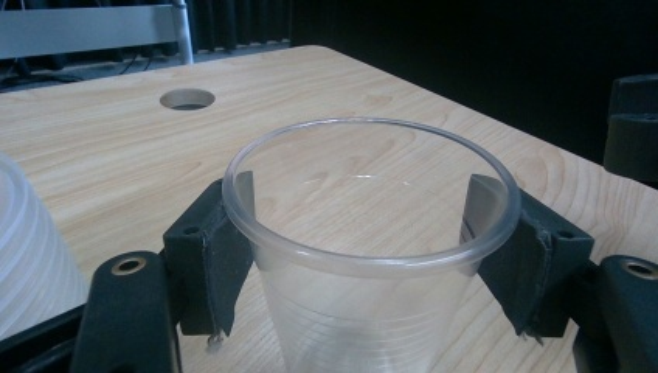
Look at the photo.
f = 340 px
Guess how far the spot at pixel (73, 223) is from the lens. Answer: 7 inches.
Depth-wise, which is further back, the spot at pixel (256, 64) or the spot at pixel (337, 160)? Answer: The spot at pixel (256, 64).
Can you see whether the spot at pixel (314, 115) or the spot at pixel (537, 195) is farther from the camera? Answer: The spot at pixel (314, 115).
